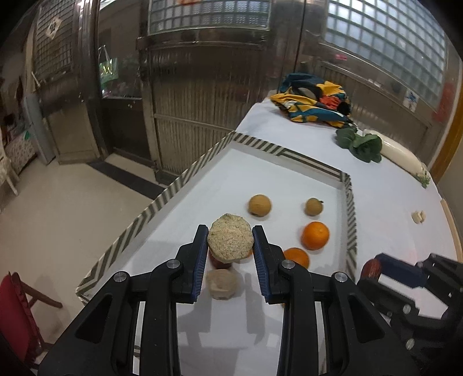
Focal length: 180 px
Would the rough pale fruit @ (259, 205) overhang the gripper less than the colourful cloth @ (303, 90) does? yes
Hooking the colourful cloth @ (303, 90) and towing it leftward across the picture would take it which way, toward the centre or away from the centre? toward the centre
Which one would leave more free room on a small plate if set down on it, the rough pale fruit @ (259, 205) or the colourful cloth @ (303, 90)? the rough pale fruit
